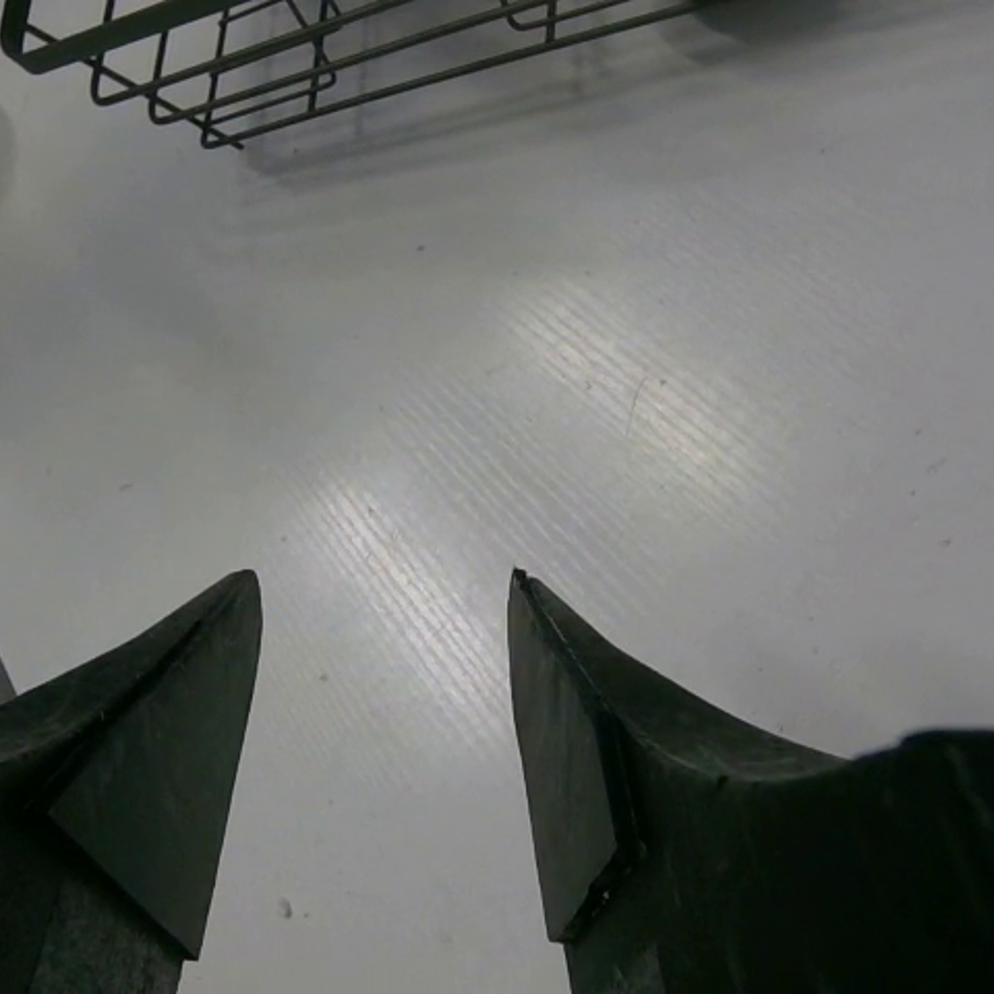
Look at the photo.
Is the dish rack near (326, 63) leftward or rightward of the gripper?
left
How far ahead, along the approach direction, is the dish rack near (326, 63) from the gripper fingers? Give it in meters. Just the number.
0.303
